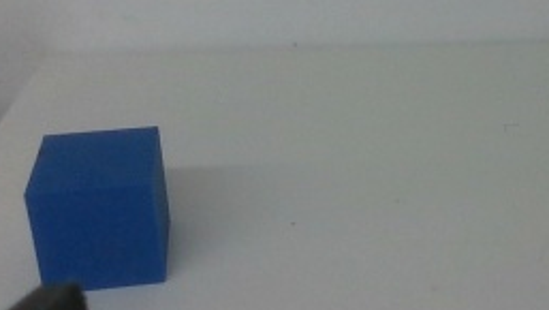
Q: Estimate how far from the lens the blue cube at [99, 206] is. (in cm) Round it.
A: 41 centimetres
Q: how far is it point [387, 67] to the blue cube at [99, 206]
(in cm) Round it.
A: 27 centimetres
Q: How far from the camera would you say point [387, 67] is (cm)? Round it.
A: 62 centimetres
Q: Give me the range from the camera to point [13, 281]. (in cm) Round it.
A: 45 centimetres
Q: I want to know how far point [75, 60] is from the camera. (in cm) Round it.
A: 67 centimetres
